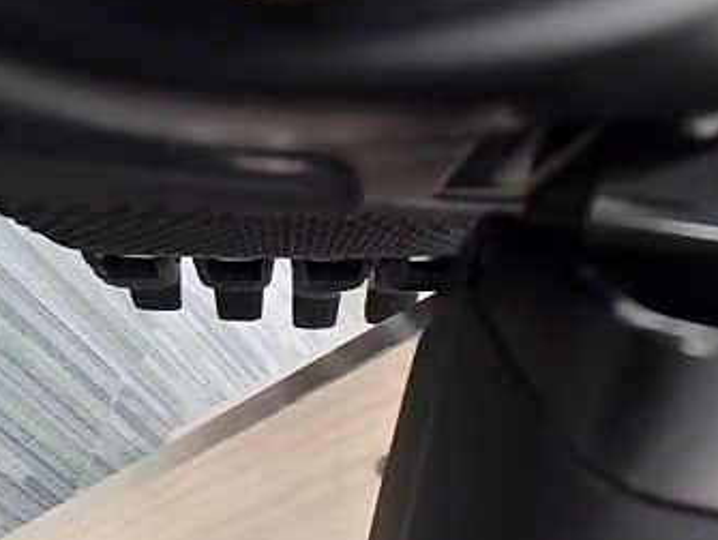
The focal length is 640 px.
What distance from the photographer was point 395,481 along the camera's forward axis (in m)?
0.068

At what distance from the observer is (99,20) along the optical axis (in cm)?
4.5

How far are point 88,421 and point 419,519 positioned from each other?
1089 millimetres

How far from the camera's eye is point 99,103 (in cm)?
4.9

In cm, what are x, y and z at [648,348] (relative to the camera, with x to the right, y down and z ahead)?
(2.0, 0.6, 4.6)

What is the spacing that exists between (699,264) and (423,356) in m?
0.026

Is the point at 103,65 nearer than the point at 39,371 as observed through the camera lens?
Yes

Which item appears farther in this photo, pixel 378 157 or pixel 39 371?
pixel 39 371

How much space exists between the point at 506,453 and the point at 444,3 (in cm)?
3.4

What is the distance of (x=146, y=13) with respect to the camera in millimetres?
45

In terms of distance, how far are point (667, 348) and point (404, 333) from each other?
10.5 centimetres

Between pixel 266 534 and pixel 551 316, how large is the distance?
133mm

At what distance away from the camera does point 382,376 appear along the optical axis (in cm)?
14.7

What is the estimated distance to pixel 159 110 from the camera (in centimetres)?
5.0

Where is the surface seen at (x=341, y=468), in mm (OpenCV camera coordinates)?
(-4, 49, 153)

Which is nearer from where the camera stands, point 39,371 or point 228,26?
point 228,26

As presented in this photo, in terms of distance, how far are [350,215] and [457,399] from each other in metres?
0.020

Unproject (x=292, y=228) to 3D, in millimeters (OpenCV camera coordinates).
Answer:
(-8, -5, 77)

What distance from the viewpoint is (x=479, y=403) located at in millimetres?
56

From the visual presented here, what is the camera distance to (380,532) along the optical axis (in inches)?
2.78

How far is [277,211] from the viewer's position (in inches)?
2.46
